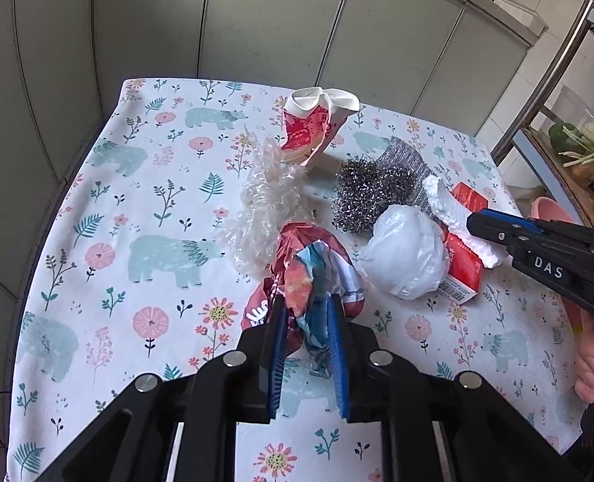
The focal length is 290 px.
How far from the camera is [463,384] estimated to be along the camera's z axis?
6.0cm

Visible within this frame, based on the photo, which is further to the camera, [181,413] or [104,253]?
[104,253]

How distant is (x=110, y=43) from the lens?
0.624 m

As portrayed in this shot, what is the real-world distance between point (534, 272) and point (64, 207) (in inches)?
12.11

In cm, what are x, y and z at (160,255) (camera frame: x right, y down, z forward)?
(-9.1, 1.0, 18.0)

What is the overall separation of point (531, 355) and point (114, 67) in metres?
1.184

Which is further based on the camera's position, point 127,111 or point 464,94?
point 464,94

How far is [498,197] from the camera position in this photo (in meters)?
0.322

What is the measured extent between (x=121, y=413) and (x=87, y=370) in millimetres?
111

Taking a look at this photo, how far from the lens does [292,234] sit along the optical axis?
13.8cm

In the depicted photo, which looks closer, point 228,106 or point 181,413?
point 181,413

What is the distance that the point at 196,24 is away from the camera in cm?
65.2

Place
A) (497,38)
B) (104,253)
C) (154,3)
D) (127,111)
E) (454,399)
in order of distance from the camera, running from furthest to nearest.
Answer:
(497,38), (154,3), (127,111), (104,253), (454,399)

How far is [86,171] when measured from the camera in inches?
7.58

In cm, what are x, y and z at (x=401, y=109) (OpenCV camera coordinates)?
(39.6, -50.1, 98.0)

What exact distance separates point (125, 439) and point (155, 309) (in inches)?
4.88

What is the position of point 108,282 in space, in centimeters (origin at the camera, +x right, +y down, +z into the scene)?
(-12.2, 2.7, 15.9)

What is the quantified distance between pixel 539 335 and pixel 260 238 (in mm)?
285

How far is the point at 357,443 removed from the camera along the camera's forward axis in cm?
13.7

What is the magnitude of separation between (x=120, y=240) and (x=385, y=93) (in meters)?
1.017

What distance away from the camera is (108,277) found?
6.34 inches

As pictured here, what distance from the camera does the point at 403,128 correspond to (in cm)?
34.1

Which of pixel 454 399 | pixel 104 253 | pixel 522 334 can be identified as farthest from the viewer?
pixel 522 334
